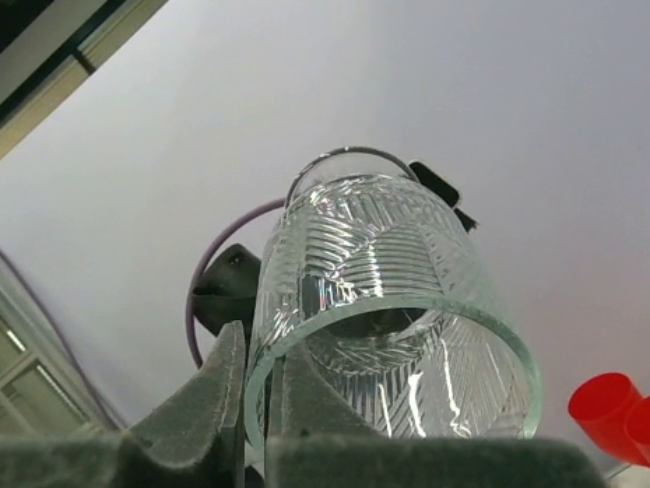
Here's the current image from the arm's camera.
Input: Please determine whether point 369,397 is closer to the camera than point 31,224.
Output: yes
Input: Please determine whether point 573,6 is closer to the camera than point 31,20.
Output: yes
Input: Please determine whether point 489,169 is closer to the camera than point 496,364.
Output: no
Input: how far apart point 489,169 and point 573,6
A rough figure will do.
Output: approx. 0.23 m
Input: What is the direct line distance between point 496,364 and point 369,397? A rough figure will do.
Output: approx. 0.04 m
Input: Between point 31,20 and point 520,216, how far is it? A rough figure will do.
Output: approx. 2.44 m
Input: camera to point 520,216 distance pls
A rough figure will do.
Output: approx. 0.79 m
